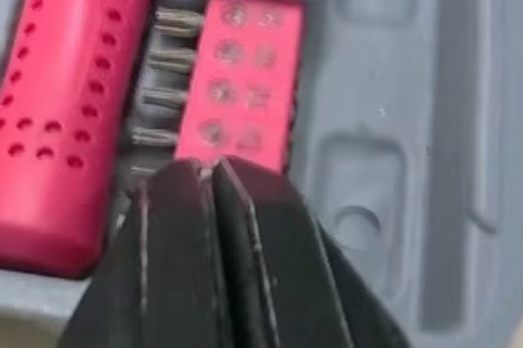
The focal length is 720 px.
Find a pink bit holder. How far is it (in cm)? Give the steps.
Location: (234, 88)
Endpoints: (191, 71), (295, 87)
Size in the image = sqrt((295 - 191)**2 + (87 - 71)**2) = 105 px
True size ~ 1.7 cm
Depth = focal length * true size / size in the image = 720 * 1.7 / 105 = 11.7 cm
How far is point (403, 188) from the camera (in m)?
0.119
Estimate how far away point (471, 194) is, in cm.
10.4
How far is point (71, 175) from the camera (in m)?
0.108
